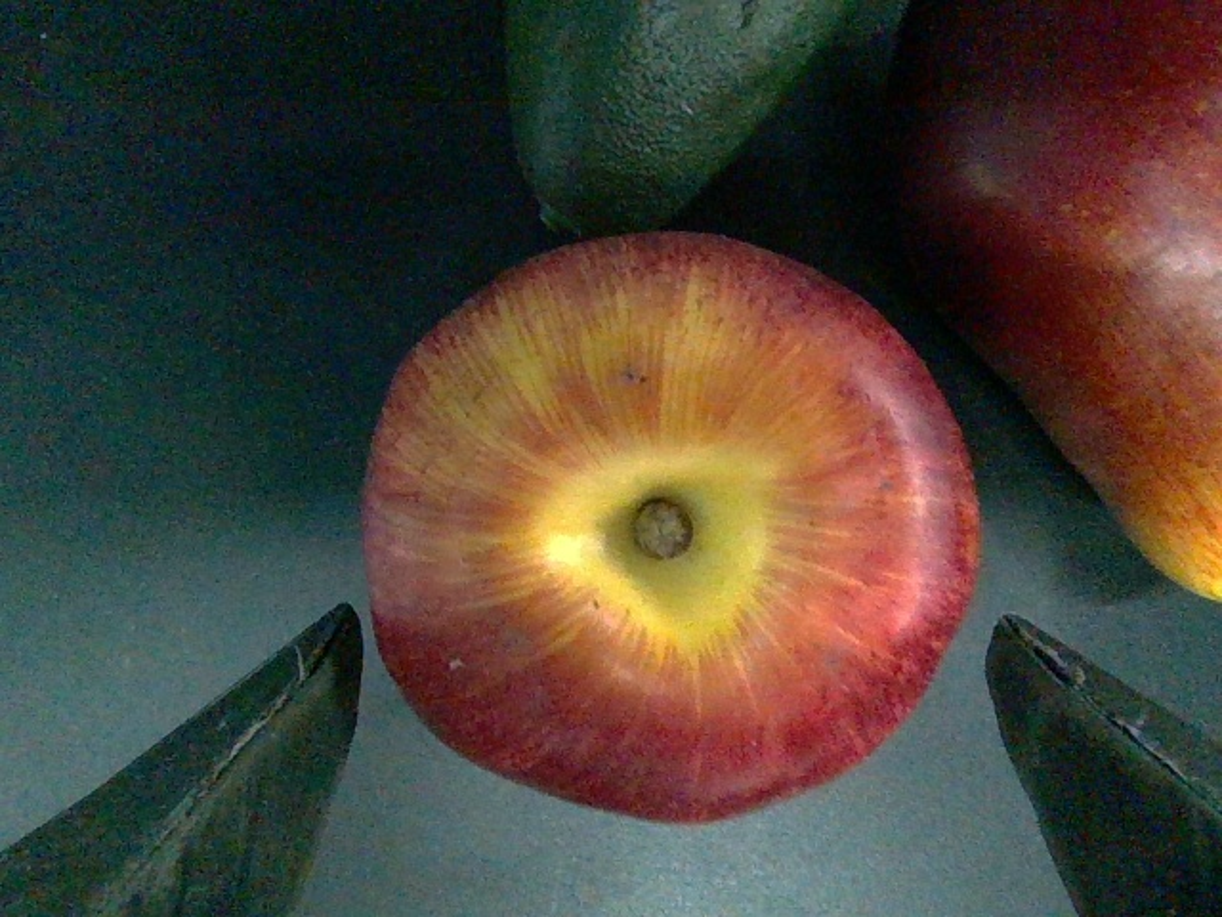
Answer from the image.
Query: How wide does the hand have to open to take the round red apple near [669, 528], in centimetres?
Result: Something like 7.0 centimetres.
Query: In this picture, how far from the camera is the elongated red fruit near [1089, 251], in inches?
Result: Roughly 4.1 inches from the viewpoint.
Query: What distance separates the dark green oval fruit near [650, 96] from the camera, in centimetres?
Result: That's 10.4 centimetres.
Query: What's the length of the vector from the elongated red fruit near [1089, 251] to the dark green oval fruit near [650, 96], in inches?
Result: Roughly 2.5 inches.
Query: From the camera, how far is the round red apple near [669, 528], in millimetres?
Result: About 82 millimetres.
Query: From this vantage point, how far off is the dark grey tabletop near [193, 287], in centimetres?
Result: Roughly 13.7 centimetres from the viewpoint.
